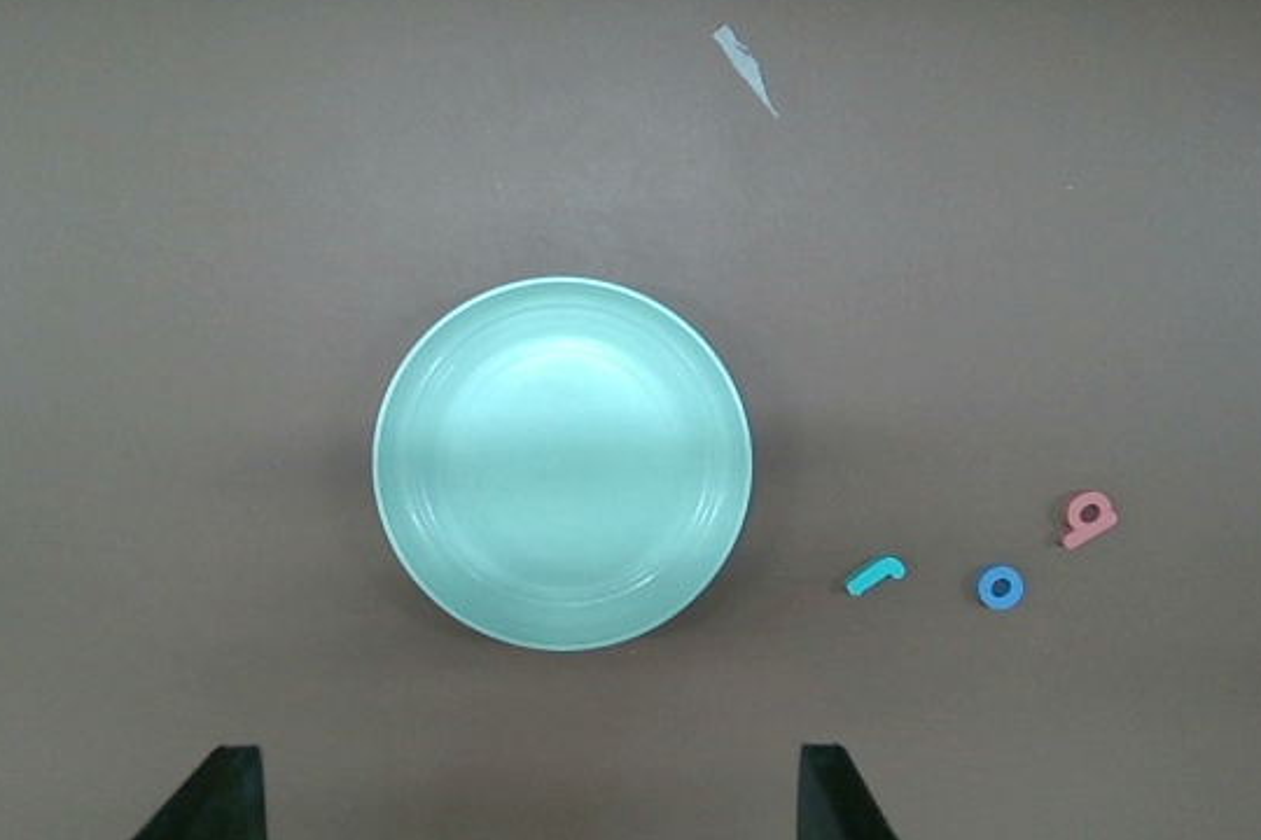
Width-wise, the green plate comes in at 0.197 m.
